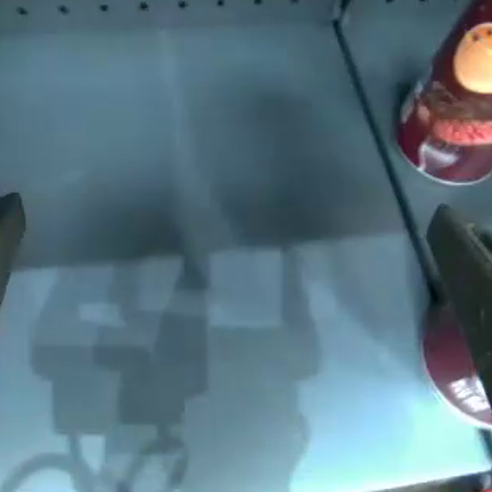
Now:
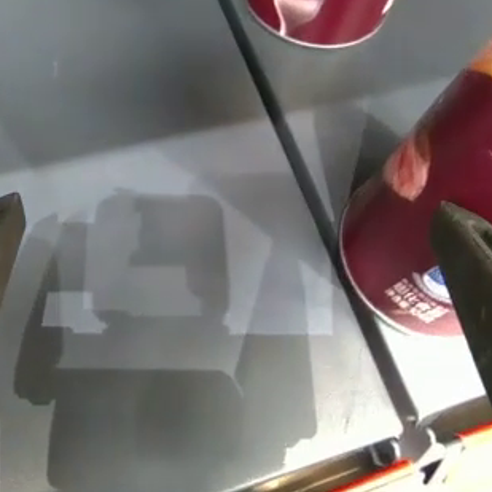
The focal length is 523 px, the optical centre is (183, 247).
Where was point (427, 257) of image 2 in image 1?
out of view
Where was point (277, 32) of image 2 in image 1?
[417, 168]
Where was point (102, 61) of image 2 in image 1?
[290, 174]
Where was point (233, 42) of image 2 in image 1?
[382, 170]
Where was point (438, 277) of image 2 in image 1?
out of view
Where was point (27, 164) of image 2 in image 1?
[237, 244]
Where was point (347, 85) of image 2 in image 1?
[464, 212]
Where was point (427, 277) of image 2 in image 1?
out of view
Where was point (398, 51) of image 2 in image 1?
out of view
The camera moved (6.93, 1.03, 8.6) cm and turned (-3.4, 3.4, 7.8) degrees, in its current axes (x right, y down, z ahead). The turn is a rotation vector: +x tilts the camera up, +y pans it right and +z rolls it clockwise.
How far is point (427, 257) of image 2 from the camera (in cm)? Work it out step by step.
Same point in image 1: out of view, so can't triangulate
Depth by eye ≈ 14.3 cm
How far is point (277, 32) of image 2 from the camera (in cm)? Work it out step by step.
Same point in image 1: (417, 168)
Lens distortion: small
Corrected for the turn = (417, 168) rotated by (3.4, -3.4, -7.8) degrees = (369, 110)
Parallax in x = 369 - 277 = 92 px
Pixels from centre = 369 - 183 = 186 px
Depth = (focal length × move right - pixels from centre × move ahead) / parallax = (523 × 6.93 - 186 × 8.6) / 92 = (3624.39 - 1599.6) / 92 = 2024.79 / 92 = 22.0 cm
